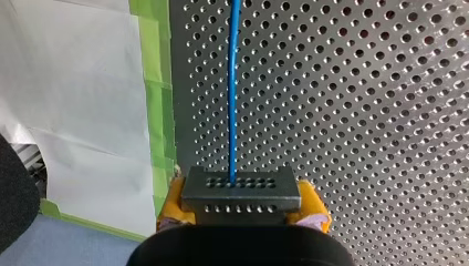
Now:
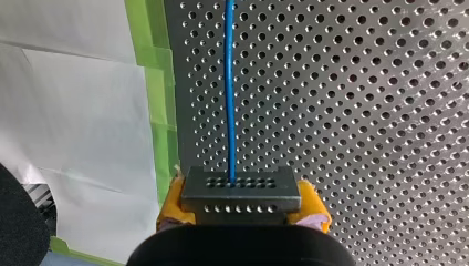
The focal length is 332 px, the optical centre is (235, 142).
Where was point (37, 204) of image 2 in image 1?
[26, 165]
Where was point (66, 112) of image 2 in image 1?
[55, 66]
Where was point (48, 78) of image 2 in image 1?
[34, 27]
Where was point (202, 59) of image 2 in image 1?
[201, 8]
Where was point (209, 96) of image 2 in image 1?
[208, 51]
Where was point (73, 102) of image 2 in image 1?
[62, 55]
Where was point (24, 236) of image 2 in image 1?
[13, 197]
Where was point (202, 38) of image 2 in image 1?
out of view
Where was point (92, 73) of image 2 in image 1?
[81, 23]
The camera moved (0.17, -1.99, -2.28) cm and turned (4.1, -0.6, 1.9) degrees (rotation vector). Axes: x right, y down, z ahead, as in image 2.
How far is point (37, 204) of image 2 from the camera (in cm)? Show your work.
Same point in image 1: (26, 165)
Lens distortion: small
Without the rotation = (26, 165) rotated by (-4.1, 0.6, -1.9) degrees = (30, 196)
Disparity in y = 196 − 204 = -8 px, too small to triangulate
Depth ≈ 68.4 cm
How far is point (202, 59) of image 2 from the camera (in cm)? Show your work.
Same point in image 1: (201, 8)
Lens distortion: small
Without the rotation = (201, 8) rotated by (-4.1, 0.6, -1.9) degrees = (201, 36)
Disparity in y = 36 − 59 = -23 px
Pixels from centre = 36 − 142 = -106 px
Depth = (focal length × move down − pixels from centre × move ahead) ÷ disparity = (332 × (-1.99) − (-106) × (-2.28)) ÷ (-23) = (-660.68 − 241.68) ÷ (-23) = -902.36 ÷ (-23) = 39.2 cm
